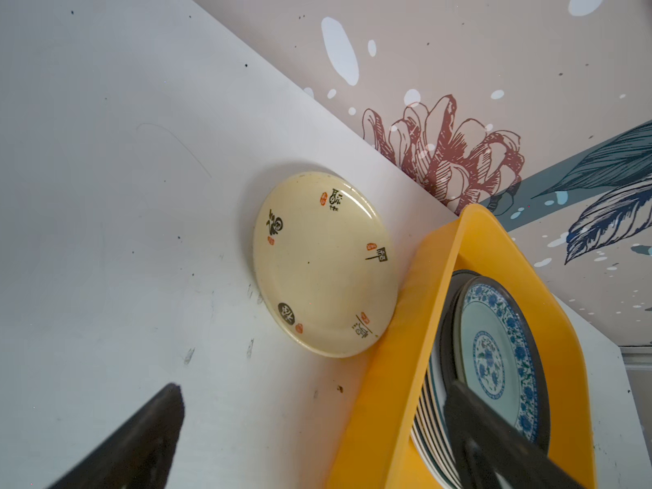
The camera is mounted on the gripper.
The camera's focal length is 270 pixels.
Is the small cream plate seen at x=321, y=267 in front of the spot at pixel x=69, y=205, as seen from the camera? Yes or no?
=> no
